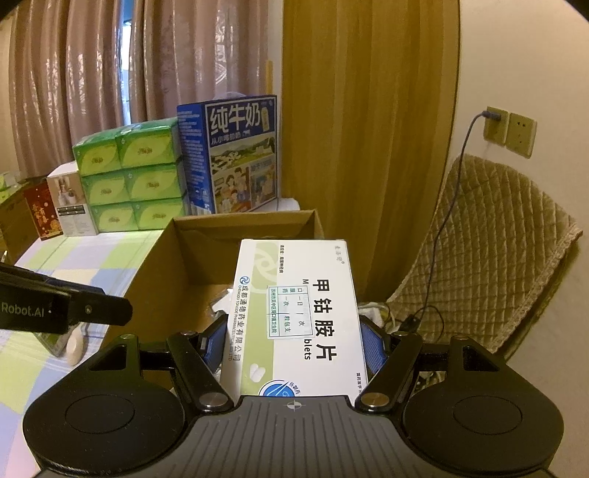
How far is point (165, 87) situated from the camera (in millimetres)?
1151

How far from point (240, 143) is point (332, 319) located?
1.679ft

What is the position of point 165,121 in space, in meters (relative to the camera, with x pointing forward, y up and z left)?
(0.475, 0.271, 0.259)

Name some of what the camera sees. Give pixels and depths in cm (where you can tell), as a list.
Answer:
- quilted tan cushion (497, 250): 47.2 cm
- cable (446, 220)
- white medicine box (294, 312): 12.9 cm
- open cardboard box (191, 250): 39.7 cm
- wall socket (495, 124): 47.3 cm
- ochre curtain (367, 110): 60.9 cm

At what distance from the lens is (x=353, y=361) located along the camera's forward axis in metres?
0.111

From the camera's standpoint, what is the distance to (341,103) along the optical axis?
59.3cm

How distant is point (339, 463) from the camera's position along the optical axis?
0.039m

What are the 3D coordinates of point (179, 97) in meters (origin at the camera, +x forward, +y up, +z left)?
(1.177, 0.810, 0.583)

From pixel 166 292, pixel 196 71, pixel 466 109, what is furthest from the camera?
pixel 196 71

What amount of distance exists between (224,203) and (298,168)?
22.3 centimetres

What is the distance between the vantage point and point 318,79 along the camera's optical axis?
21.90 inches

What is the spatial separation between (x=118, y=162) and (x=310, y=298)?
0.555 meters

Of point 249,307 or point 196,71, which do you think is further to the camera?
point 196,71

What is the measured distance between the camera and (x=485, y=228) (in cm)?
51.3

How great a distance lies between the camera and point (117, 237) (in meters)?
0.564

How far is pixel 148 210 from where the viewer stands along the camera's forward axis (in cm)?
55.6

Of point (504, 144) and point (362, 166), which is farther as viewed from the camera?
point (362, 166)

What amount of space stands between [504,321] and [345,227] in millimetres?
509
